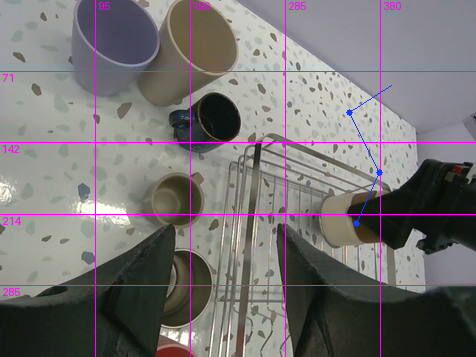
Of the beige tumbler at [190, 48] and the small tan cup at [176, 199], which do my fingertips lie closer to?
the small tan cup
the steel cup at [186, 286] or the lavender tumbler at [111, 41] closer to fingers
the steel cup
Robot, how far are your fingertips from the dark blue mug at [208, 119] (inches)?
10.9 inches
